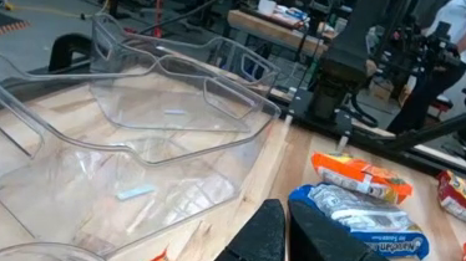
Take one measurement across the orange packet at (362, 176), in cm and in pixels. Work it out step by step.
Actual span: about 14.2 cm
Opposite edges: (311, 160), (412, 193)
Apparent span = sqrt((412 - 311)^2 + (193 - 160)^2) = 106 px
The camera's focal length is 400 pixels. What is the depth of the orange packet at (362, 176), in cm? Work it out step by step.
Depth = focal length * actual span / apparent span = 400 * 14.2 / 106 = 53.6 cm
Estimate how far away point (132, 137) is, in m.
0.534
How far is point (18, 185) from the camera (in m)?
0.321
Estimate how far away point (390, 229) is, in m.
0.455
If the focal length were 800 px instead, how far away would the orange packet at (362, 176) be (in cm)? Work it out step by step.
Depth = focal length * actual span / apparent span = 800 * 14.2 / 106 = 107.2 cm
